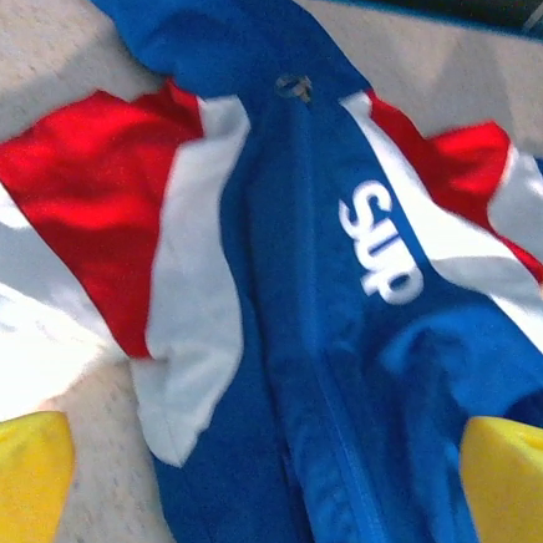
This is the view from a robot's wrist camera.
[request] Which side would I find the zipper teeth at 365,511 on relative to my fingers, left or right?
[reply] right
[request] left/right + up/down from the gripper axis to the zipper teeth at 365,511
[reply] 52 millimetres to the right / 154 millimetres down
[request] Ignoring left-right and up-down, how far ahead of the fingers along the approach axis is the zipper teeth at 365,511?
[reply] 97 millimetres
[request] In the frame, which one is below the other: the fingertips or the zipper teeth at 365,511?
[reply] the zipper teeth at 365,511
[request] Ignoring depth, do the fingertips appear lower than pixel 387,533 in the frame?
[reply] no
